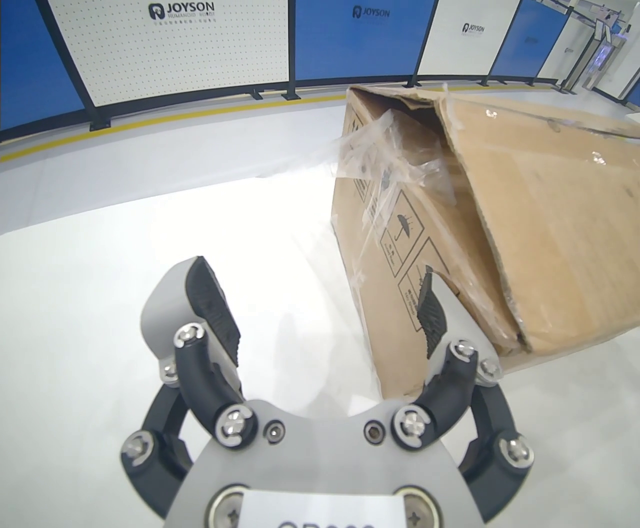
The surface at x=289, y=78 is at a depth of 6.4 feet.
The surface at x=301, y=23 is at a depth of 5.6 feet.
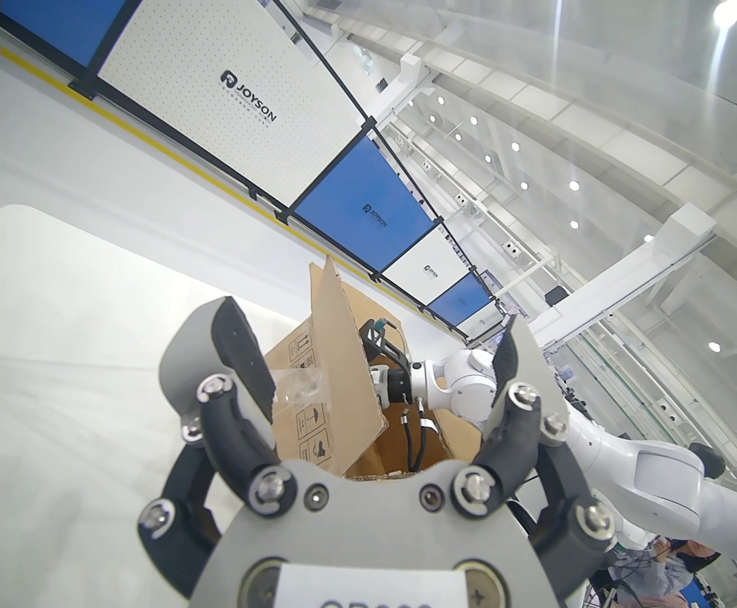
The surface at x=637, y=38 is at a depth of 14.1 feet.
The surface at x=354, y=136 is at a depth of 7.3 feet.
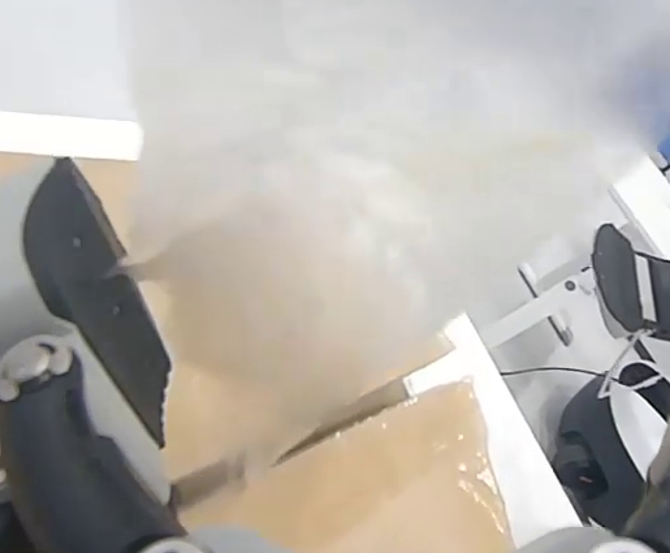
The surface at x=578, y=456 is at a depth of 6.1 feet.
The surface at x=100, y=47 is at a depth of 4.6 feet.
